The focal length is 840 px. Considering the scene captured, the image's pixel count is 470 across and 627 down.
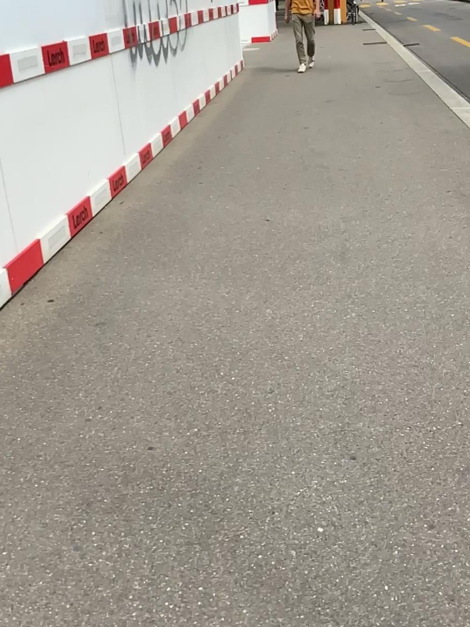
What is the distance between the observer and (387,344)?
335 cm

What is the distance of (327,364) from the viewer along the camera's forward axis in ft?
10.5

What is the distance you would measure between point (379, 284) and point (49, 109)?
2247 millimetres

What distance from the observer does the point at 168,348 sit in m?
3.43

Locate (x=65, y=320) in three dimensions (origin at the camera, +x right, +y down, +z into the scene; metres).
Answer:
(-0.76, 0.03, 3.80)

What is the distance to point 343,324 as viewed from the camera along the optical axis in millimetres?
3565

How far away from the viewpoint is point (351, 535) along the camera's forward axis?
2234mm

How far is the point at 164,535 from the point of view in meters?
2.28

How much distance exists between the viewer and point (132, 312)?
3835mm

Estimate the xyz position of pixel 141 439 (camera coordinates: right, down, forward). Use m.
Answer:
(-0.31, 0.41, 2.76)

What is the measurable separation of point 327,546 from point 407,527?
8.9 inches

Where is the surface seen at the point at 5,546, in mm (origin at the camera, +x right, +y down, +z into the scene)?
(-609, 619, 2270)

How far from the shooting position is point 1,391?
10.3ft

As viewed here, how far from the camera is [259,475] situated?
2.52m
